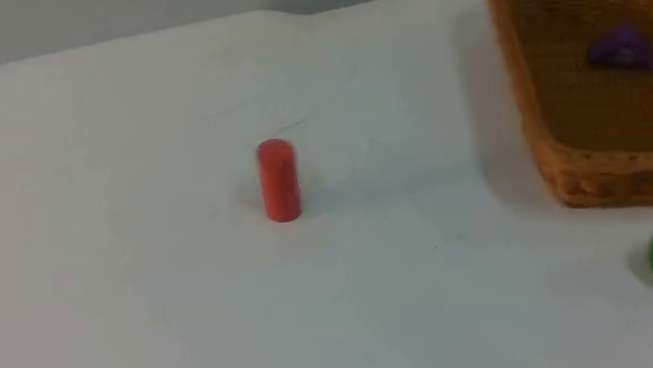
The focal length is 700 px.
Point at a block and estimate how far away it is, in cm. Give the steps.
Pixel: (621, 48)
Edges: (620, 28), (620, 68)
Size in pixels = 68 - 28 = 40 px
Actual size ≈ 3.6 cm
Distance = focal length * actual size / size in pixels = 700 * 3.6 / 40 = 63.0 cm
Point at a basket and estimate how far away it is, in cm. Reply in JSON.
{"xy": [621, 180], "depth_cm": 51.1}
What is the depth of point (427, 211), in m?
0.553
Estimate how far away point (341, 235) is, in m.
0.536
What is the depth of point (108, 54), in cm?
70.0
